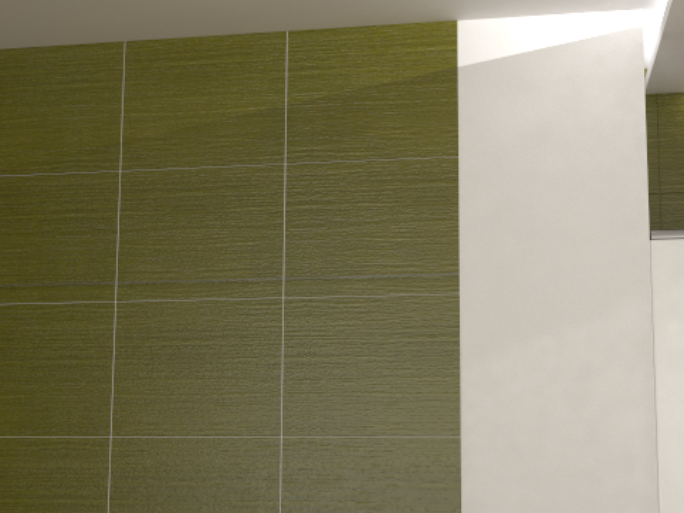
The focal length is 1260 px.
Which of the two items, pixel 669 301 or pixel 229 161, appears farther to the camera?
pixel 229 161

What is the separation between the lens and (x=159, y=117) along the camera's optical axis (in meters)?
3.94

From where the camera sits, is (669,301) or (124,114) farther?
(124,114)

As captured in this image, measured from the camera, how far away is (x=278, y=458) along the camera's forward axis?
12.0 feet

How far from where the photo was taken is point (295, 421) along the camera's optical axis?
3663 mm

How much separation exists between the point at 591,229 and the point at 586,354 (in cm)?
36

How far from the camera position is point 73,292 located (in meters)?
3.84

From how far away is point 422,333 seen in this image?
3679 millimetres

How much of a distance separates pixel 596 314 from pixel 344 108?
973 millimetres

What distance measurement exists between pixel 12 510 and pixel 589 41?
2216mm

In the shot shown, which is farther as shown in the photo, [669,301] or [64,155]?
[64,155]

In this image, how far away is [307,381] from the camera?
145 inches

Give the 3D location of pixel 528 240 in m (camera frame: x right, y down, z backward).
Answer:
(0.54, -0.04, -3.71)

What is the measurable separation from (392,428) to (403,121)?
3.03 ft

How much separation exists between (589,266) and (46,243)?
64.8 inches

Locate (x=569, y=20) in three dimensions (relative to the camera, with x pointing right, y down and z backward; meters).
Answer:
(0.67, -0.69, -3.85)

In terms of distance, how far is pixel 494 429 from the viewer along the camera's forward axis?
11.8 feet

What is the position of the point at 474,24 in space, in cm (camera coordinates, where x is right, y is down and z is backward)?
(39, -69, -388)

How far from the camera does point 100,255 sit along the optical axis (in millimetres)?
3862

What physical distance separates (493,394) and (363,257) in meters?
0.55

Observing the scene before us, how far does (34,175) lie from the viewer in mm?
3953
